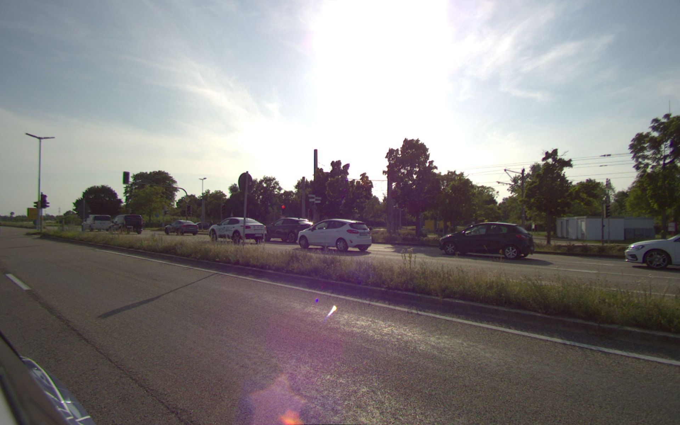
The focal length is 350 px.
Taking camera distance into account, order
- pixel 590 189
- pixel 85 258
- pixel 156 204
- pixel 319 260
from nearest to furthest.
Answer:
pixel 319 260 < pixel 85 258 < pixel 590 189 < pixel 156 204

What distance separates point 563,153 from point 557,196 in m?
2.60

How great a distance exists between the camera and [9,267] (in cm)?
1017

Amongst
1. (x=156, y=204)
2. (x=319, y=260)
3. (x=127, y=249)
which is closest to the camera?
(x=319, y=260)

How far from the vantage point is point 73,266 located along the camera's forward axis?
10.3 meters

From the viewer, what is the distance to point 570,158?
73.2 ft

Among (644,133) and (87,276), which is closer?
(87,276)

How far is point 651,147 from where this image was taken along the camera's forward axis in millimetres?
17197

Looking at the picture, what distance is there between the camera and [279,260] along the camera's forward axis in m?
8.73

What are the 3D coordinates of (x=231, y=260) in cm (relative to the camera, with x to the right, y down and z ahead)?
(-279, 130, 957)

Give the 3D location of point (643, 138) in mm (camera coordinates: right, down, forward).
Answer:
(15077, -3469, 17239)

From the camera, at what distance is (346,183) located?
28585 millimetres

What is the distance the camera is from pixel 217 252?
10486mm

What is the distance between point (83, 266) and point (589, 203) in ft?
85.5

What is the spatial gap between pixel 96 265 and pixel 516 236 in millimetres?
14537

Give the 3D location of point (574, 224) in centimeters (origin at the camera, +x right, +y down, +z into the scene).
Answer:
(3058, 160, 4514)

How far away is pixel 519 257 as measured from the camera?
13.7 m

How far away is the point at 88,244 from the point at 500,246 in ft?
64.8

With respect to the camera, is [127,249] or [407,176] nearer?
[127,249]

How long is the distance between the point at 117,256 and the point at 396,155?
22.2m

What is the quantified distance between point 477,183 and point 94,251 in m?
21.4

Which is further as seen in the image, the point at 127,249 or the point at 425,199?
the point at 425,199

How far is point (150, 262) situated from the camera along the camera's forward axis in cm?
1089
